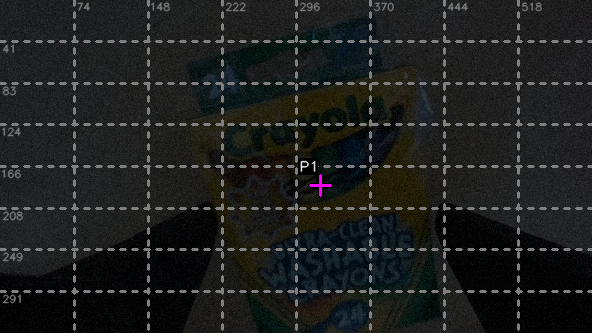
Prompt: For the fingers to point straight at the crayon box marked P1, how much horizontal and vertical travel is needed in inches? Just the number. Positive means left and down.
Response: 0.1, -0.7

